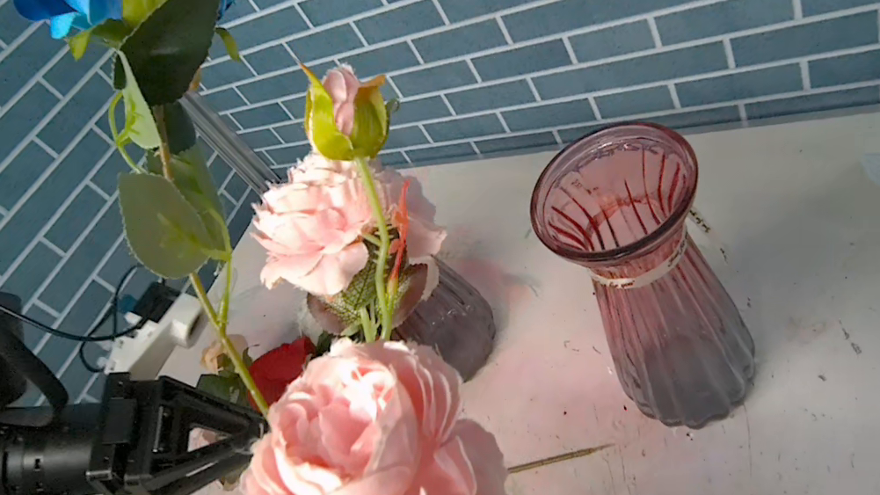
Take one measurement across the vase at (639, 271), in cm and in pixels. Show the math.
Real size ≈ 22.5 cm
Edges: (596, 133), (688, 426)
Size in the image = √((688 - 596)² + (426 - 133)²) = 307 px
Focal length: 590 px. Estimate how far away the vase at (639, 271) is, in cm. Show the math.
Depth = focal length × real size / size in the image = 590 × 22.5 / 307 = 43.2 cm
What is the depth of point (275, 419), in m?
0.17
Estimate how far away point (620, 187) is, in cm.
37.6
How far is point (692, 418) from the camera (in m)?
0.45
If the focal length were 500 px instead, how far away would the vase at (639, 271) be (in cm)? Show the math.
Depth = focal length × real size / size in the image = 500 × 22.5 / 307 = 36.6 cm
